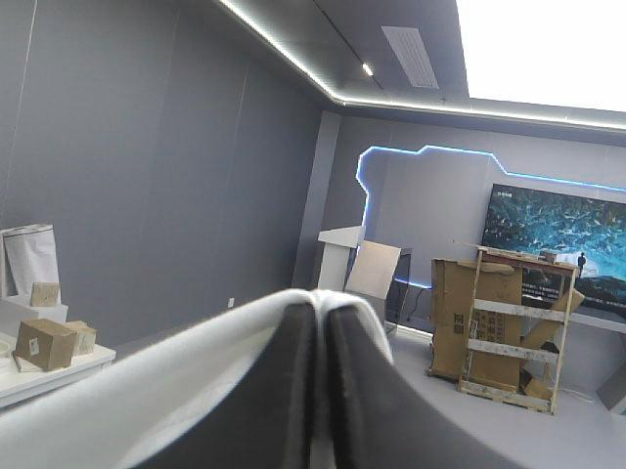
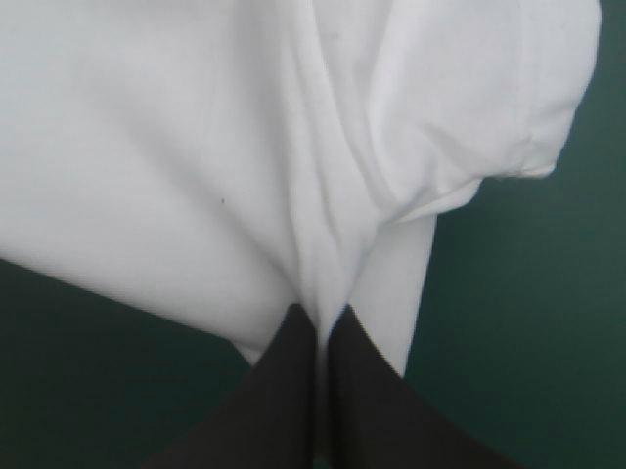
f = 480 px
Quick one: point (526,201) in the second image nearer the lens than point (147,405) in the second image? yes
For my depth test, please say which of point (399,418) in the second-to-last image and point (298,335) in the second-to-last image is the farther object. point (298,335) in the second-to-last image
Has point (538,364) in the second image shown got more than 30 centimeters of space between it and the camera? no
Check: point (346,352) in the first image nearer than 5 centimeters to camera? no
